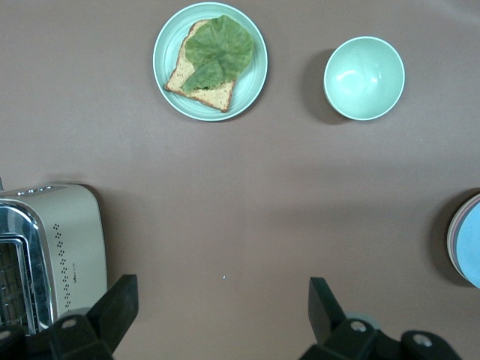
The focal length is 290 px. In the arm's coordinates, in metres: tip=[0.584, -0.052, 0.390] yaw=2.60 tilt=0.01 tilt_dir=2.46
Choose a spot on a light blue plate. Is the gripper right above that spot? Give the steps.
Light blue plate: pixel (249, 85)
Spot straight below the gripper: (235, 197)
Error right in the image ≈ 0.030 m
Error up in the image ≈ 0.205 m
Image right, in the arm's axes = (cos(yaw), sin(yaw)) = (cos(2.60), sin(2.60)) = (-0.857, 0.516)
Image up, in the arm's axes = (-sin(yaw), cos(yaw)) = (-0.516, -0.857)
Move = error right × image right + error up × image up = 0.030 × (-0.857, 0.516) + 0.205 × (-0.516, -0.857) = (-0.131, -0.160) m
Goal = tip + move = (0.584, -0.052) + (-0.131, -0.160) = (0.453, -0.212) m
Distance to move = √((-0.131)² + (-0.160)²) = 0.207 m
Lined up (within 0.02 m)? 0.207 ≥ 0.02, so no
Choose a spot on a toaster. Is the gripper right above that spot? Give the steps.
Toaster: pixel (52, 245)
Spot straight below the gripper: (235, 197)
Error right in the image ≈ -0.254 m
Error up in the image ≈ -0.040 m
Image right, in the arm's axes = (cos(yaw), sin(yaw)) = (cos(2.60), sin(2.60)) = (-0.857, 0.516)
Image up, in the arm's axes = (-sin(yaw), cos(yaw)) = (-0.516, -0.857)
Move = error right × image right + error up × image up = -0.254 × (-0.857, 0.516) + (-0.040) × (-0.516, -0.857) = (0.238, -0.097) m
Goal = tip + move = (0.584, -0.052) + (0.238, -0.097) = (0.822, -0.149) m
Distance to move = √(0.238² + (-0.097)²) = 0.257 m
Lined up (within 0.02 m)? 0.257 ≥ 0.02, so no
